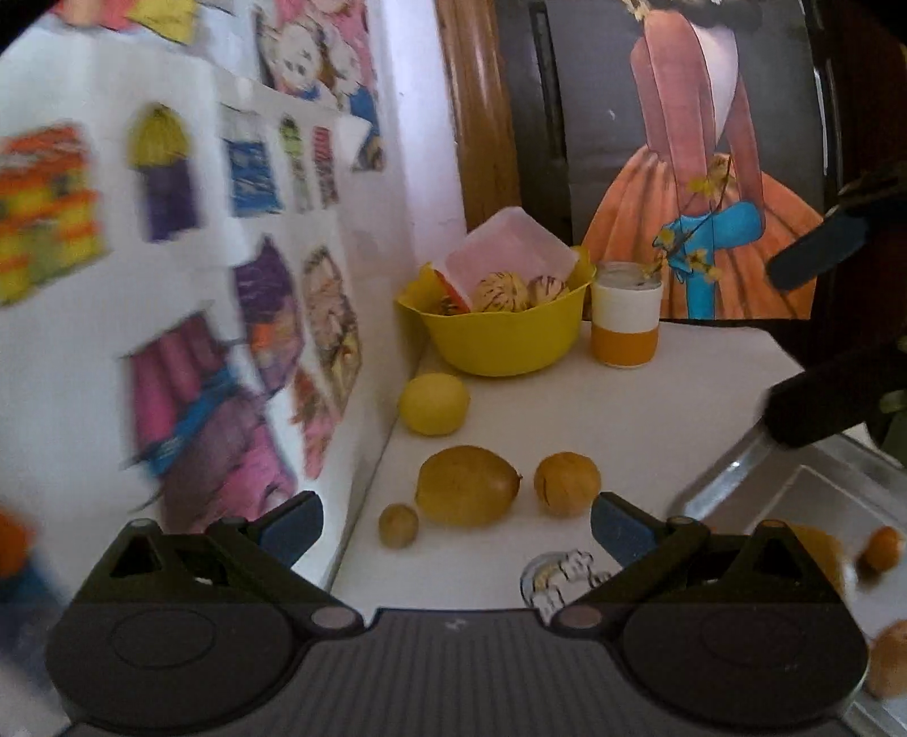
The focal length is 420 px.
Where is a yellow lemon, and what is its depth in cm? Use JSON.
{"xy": [435, 404], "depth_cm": 35.2}
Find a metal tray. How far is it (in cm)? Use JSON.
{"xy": [731, 482], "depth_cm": 26.2}
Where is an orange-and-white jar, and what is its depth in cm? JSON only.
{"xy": [625, 323], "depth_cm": 41.1}
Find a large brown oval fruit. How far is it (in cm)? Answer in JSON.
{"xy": [465, 493], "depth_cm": 25.5}
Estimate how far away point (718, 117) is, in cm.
54.0
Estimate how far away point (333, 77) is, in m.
0.26
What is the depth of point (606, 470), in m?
0.31
